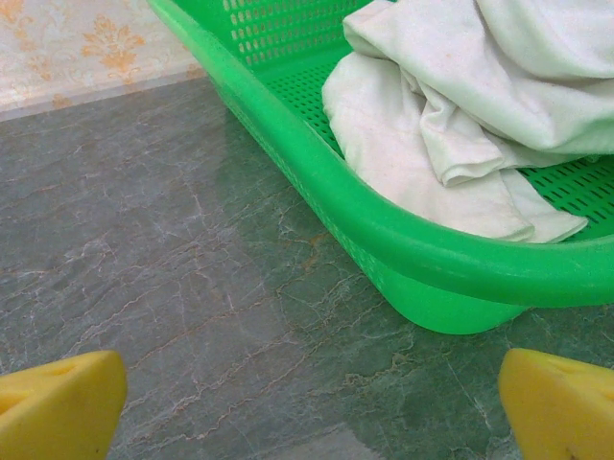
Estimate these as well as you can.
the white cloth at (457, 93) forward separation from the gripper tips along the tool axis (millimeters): 175
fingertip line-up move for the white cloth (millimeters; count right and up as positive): [+90, +46]
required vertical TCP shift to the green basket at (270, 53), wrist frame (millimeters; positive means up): +66
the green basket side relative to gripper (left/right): left
